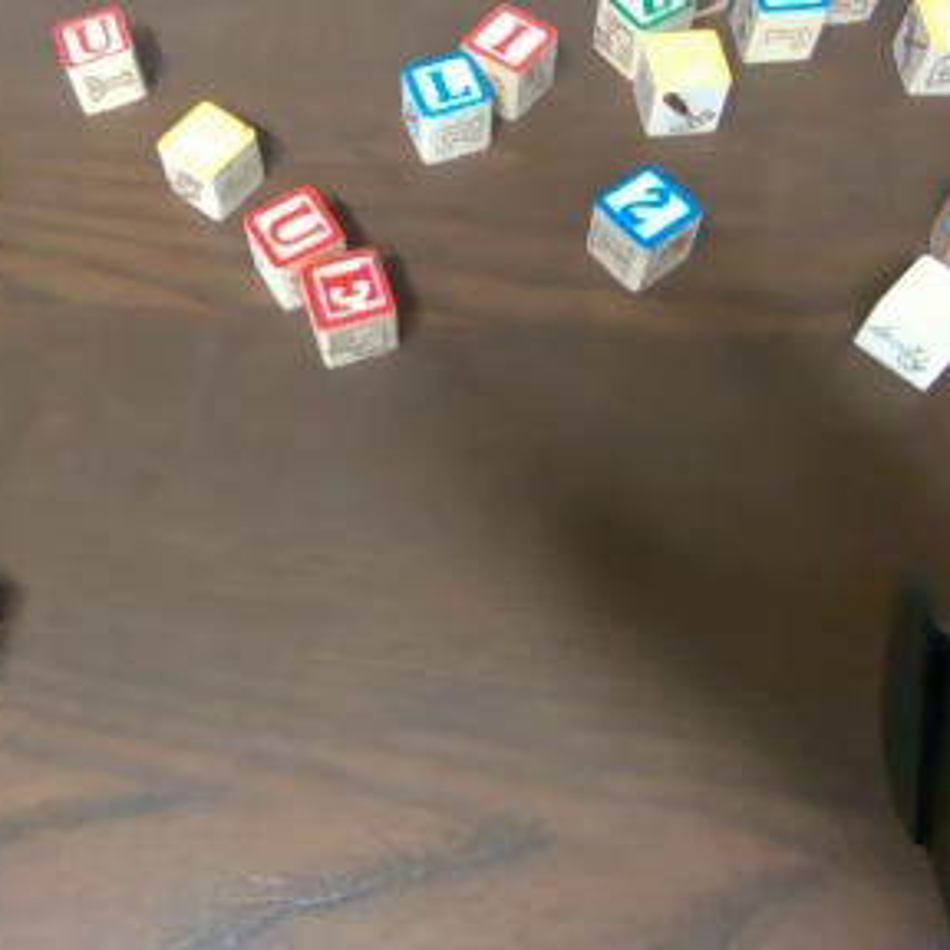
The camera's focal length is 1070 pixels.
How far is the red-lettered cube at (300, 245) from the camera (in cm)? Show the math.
Physical size: about 3.4 cm
Edges: (259, 266), (339, 226)
Size in pixels = sqrt((339 - 259)^2 + (266 - 226)^2) = 89 px
Distance from the camera = focal length * physical size / size in pixels = 1070 * 3.4 / 89 = 40.9 cm
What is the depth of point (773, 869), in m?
0.322
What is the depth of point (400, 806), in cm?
33.9
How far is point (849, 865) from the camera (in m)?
0.321
